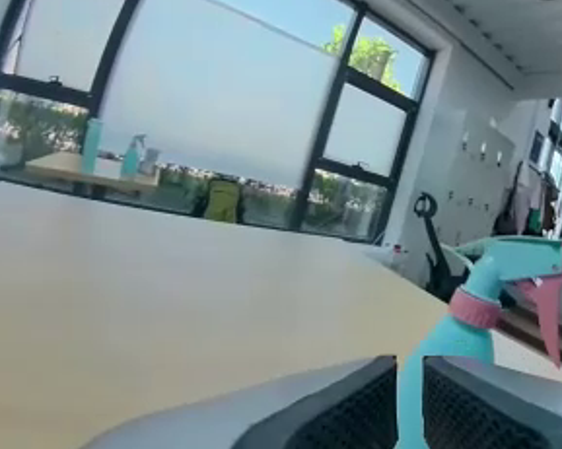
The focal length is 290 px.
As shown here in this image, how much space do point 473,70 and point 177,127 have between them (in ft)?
9.497

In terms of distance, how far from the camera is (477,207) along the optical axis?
233.6cm

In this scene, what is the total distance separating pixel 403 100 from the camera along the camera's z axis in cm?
261.5

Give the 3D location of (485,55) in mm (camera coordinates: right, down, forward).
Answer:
(2001, -1876, 2318)

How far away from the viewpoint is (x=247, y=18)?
2169 millimetres

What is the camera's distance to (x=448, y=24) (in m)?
2.112

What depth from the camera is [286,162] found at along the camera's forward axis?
8.472 ft

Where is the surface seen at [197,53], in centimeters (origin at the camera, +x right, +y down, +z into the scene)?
(-70.7, -125.3, 217.9)

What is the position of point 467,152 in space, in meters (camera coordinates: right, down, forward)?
(1.581, -0.655, 2.161)

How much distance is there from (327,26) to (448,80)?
1294mm

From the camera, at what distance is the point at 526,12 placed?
157.5 centimetres

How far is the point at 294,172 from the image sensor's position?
2.629m

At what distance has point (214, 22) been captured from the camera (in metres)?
2.136

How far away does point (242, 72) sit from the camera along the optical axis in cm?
229.5

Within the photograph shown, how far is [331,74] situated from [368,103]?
1.454ft
